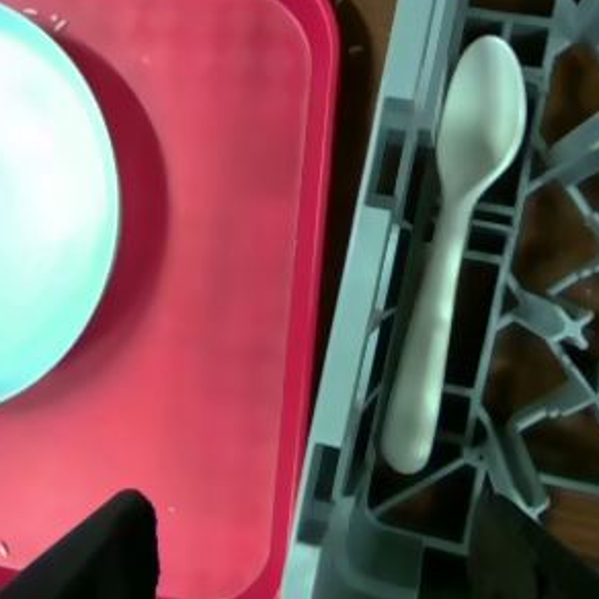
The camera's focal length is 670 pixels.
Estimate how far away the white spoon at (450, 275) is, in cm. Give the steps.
Physical span ≈ 15.7 cm
Opposite edges: (409, 472), (500, 40)
Span in pixels = √((500 − 409)² + (472 − 40)²) = 441 px
Distance = focal length × physical span ÷ span in pixels = 670 × 15.7 ÷ 441 = 23.9 cm
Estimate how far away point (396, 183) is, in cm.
19.0
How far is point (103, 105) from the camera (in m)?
0.293
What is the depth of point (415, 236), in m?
0.254
